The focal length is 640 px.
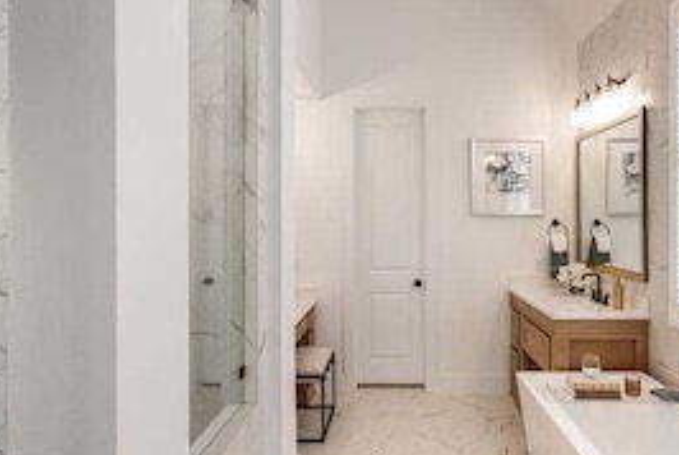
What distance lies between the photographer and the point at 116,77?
45.9 inches

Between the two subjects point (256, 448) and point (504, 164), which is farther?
point (504, 164)

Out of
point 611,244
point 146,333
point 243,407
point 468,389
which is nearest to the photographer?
point 146,333

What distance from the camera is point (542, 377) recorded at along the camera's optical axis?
3276mm

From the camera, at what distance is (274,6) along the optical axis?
9.78ft

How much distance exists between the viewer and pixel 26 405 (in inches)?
45.6

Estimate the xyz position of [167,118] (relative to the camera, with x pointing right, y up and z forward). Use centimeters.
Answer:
(-34, 22, 141)

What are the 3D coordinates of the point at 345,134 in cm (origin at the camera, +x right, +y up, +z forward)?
(10, 71, 513)

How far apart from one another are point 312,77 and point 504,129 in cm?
153

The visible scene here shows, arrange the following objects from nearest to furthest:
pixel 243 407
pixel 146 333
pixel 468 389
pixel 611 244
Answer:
1. pixel 146 333
2. pixel 243 407
3. pixel 611 244
4. pixel 468 389

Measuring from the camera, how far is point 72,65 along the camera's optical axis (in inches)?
46.1

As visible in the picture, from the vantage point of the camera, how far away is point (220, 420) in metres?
2.27

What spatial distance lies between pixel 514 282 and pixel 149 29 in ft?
13.4

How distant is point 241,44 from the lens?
2.65 meters

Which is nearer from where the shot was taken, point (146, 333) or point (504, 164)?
point (146, 333)

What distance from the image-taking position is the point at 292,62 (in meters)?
3.22

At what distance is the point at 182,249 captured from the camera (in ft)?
4.91

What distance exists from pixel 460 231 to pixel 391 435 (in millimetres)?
1810

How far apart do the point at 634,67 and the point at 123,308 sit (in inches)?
134

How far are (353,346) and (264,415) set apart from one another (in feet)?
7.73

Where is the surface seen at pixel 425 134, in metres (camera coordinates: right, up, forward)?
(0.72, 0.72, 5.08)

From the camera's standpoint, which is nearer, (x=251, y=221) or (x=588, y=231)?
(x=251, y=221)

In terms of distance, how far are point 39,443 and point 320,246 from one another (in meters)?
4.03
